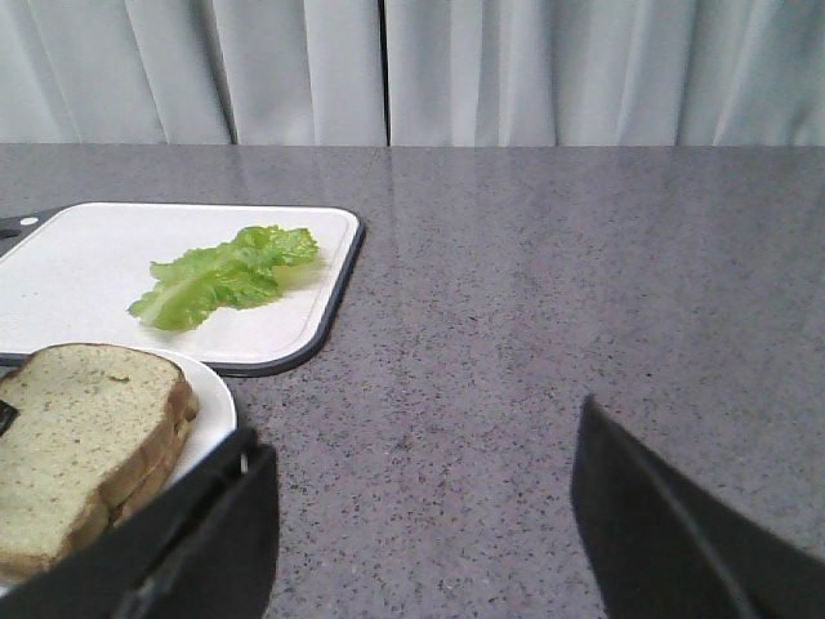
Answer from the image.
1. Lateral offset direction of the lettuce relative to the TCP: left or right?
left
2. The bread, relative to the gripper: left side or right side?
left
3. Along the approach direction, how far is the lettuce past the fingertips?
37.2 centimetres
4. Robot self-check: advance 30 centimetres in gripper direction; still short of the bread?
nope
